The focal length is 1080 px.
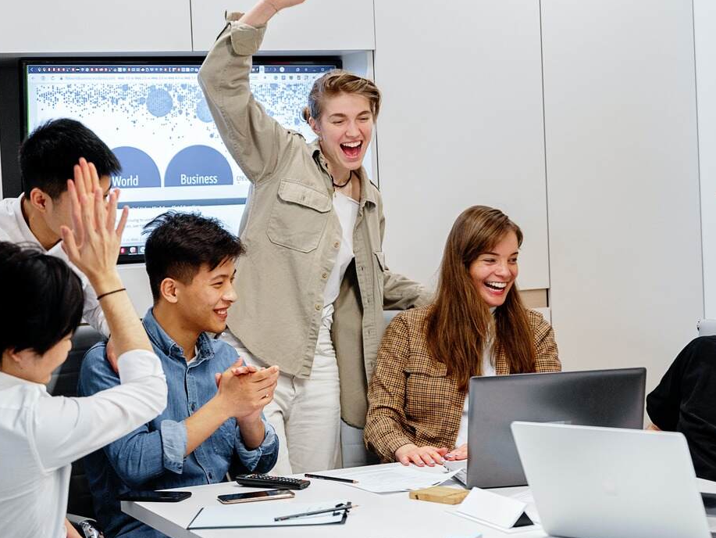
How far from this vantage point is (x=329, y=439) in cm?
325

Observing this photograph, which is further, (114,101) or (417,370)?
(114,101)

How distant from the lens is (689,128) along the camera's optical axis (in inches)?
177

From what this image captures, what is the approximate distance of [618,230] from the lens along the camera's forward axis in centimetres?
441

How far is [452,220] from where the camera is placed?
4085 millimetres

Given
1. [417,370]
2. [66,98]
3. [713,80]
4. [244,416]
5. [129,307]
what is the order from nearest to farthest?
[129,307] → [244,416] → [417,370] → [66,98] → [713,80]

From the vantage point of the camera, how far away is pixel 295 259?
322cm

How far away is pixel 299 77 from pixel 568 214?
1.21m

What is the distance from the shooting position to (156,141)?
385 centimetres

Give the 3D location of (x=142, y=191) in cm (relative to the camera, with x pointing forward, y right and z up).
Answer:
(383, -77, 28)

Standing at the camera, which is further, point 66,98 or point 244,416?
point 66,98

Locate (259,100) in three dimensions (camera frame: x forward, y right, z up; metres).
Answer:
(3.99, -0.36, 0.62)

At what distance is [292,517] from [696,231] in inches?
114

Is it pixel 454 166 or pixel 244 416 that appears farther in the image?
pixel 454 166

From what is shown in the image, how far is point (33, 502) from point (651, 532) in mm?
1068

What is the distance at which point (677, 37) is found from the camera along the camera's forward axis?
14.6 feet

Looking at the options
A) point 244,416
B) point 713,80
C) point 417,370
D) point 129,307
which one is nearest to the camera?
point 129,307

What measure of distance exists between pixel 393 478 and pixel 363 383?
0.77 metres

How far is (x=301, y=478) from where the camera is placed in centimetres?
256

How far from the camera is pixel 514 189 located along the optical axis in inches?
166

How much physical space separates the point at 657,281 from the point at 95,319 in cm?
256

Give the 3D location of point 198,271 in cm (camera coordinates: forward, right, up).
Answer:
(258, -38, -1)

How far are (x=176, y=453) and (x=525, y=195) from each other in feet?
7.41
